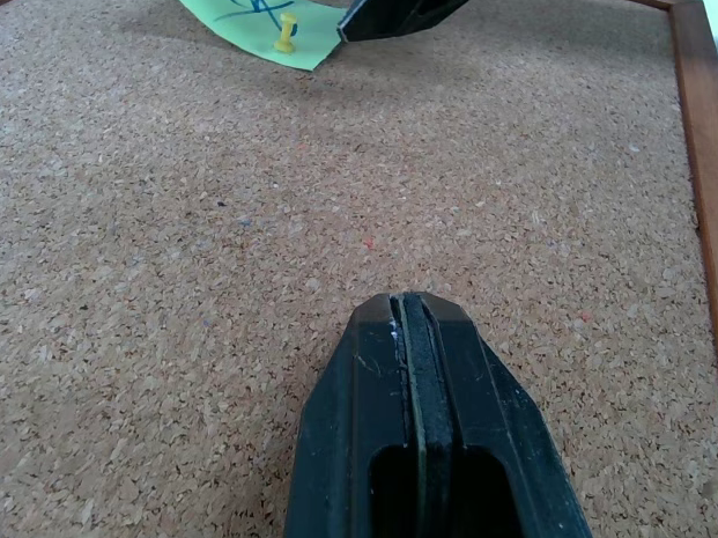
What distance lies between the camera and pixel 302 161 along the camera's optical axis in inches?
5.44

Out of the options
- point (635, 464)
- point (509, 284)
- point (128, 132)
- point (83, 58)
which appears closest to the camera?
point (635, 464)

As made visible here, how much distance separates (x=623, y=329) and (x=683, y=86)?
5.24 inches

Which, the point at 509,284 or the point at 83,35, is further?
the point at 83,35

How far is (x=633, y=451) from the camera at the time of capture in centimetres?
9.3

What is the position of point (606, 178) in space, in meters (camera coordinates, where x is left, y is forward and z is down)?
(-0.080, 0.145, -0.029)

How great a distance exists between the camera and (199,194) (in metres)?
0.126

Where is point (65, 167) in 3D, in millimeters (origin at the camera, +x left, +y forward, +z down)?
(83, 129, -29)

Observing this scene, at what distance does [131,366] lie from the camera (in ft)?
0.313

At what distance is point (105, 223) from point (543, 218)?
120 mm

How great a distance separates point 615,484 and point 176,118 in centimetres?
15.3

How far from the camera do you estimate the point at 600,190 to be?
0.464 feet

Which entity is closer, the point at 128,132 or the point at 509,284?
the point at 509,284

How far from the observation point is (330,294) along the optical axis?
0.110 m

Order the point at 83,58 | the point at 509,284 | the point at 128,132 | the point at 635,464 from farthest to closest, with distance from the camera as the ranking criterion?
the point at 83,58
the point at 128,132
the point at 509,284
the point at 635,464

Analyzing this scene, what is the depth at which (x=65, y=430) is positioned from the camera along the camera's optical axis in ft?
0.284

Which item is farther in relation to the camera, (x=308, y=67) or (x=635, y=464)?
(x=308, y=67)

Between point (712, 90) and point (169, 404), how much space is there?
0.742 ft

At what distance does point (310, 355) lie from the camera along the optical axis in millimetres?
100

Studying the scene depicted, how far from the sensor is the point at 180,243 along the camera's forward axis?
11.6 centimetres

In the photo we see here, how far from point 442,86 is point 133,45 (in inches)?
4.54

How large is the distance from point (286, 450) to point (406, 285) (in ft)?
0.158

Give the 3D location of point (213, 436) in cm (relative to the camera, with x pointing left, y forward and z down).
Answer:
(2.8, 8.8, 3.3)
